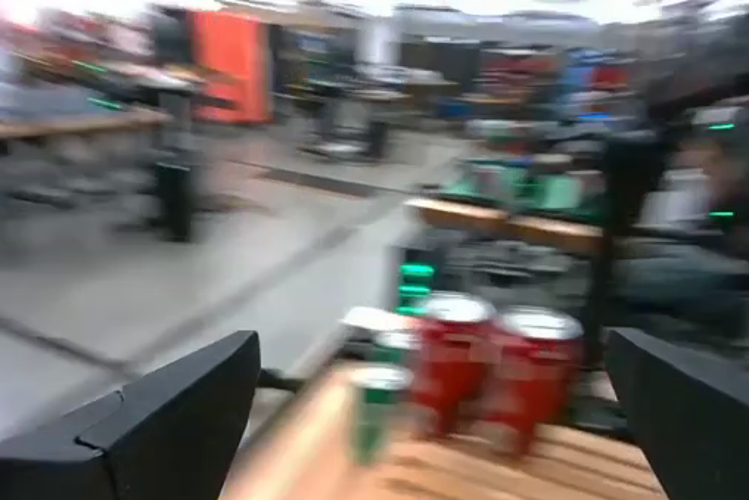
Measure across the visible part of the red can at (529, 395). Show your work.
Physical span ≈ 12.5 cm
Opposite edges: (521, 454), (543, 308)
Span in the image = sqrt((543 - 521)^2 + (454 - 308)^2) = 148 px
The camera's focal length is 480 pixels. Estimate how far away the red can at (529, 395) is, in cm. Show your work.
Depth = focal length * physical span / span in the image = 480 * 12.5 / 148 = 40.5 cm
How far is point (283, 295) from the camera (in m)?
2.84
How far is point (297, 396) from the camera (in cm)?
70.2
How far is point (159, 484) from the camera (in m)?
0.07
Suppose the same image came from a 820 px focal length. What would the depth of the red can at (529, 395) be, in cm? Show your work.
Depth = focal length * physical span / span in the image = 820 * 12.5 / 148 = 69.3 cm
